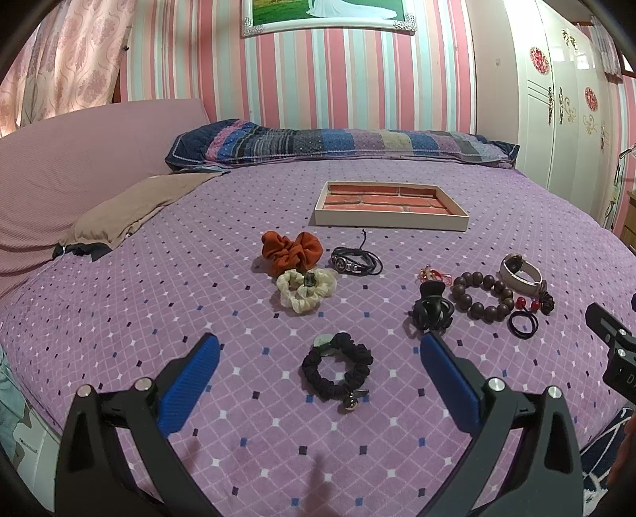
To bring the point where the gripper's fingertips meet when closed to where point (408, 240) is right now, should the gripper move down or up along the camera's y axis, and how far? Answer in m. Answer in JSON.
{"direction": "up", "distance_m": 0.074}

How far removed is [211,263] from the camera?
0.39m

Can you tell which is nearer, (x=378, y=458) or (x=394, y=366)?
(x=378, y=458)

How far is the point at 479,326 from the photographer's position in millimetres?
245

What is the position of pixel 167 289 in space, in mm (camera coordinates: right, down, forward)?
(-235, 45, 329)

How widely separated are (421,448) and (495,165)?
165.4 centimetres

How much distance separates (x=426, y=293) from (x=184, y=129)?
5.843ft

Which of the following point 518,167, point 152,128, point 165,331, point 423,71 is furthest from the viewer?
point 423,71

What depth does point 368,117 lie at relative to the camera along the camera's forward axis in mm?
1655

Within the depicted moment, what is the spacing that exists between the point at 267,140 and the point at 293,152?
21.1cm

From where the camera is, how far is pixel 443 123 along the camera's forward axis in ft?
5.24

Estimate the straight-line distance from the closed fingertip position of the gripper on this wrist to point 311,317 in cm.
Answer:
15.3

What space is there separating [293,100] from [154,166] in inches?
45.48

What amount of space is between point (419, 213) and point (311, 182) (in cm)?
46.1

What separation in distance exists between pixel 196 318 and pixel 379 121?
75.65 inches

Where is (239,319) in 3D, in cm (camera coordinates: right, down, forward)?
(-9.5, 7.2, 28.1)

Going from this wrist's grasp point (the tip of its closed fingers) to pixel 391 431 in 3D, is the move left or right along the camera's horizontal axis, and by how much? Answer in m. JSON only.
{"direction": "right", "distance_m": 0.064}

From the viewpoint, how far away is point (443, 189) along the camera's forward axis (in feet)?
2.35

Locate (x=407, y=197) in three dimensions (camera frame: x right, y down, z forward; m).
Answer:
(0.250, -0.177, 0.642)

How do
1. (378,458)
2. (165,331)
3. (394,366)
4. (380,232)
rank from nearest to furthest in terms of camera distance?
(378,458)
(394,366)
(165,331)
(380,232)

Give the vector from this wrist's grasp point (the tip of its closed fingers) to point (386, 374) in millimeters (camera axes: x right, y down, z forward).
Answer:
(67, 77, 86)

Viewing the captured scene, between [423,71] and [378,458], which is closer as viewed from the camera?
[378,458]

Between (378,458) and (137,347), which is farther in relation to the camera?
(137,347)

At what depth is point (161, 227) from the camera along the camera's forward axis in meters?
0.57

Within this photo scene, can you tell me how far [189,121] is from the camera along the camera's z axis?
4.557 ft

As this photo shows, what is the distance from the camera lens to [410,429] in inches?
6.56

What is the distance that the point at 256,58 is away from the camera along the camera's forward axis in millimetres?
1400
